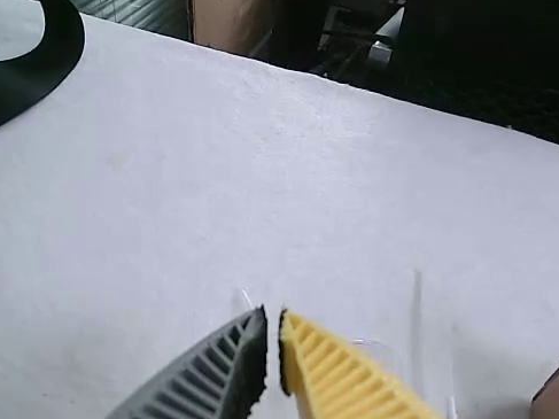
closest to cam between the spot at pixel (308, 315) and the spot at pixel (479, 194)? spot at pixel (308, 315)
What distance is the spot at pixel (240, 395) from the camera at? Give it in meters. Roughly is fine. 0.11
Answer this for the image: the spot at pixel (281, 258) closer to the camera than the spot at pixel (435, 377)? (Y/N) N.
